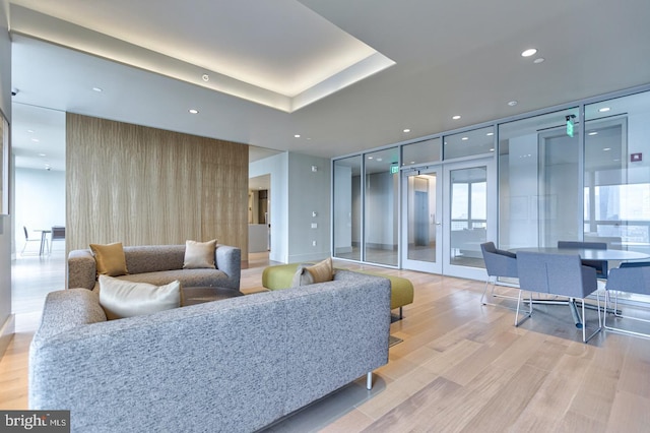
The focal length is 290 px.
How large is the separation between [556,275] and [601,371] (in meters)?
0.90

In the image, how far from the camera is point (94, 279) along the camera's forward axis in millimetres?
3145

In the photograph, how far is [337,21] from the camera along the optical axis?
2.47m

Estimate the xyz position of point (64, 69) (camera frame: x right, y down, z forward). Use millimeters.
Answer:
(-2883, -1624, 3193)

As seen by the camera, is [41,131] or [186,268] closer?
[186,268]

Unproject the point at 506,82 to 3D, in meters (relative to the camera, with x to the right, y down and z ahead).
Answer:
(2.21, -1.63, 3.51)

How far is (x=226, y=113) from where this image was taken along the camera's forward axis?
455 cm

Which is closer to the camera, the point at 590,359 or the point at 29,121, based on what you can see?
the point at 590,359

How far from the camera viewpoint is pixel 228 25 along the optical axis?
9.80ft

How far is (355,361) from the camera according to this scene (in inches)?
70.0

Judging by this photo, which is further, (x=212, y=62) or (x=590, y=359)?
(x=212, y=62)

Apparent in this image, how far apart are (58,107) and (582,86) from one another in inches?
285

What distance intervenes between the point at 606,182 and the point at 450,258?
2.50 m

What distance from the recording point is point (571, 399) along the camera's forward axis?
1.85m

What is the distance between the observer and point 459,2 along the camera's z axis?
87.4 inches

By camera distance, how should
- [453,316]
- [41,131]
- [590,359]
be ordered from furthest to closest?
1. [41,131]
2. [453,316]
3. [590,359]

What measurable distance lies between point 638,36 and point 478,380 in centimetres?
333

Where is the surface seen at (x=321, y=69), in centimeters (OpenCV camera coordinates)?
(-5, -196, 386)

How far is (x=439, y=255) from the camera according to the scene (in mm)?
5711

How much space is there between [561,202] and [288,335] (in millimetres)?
4803

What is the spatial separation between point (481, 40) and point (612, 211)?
125 inches

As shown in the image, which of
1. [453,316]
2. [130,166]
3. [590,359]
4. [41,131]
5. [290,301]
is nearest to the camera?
[290,301]

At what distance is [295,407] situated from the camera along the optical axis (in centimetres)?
151
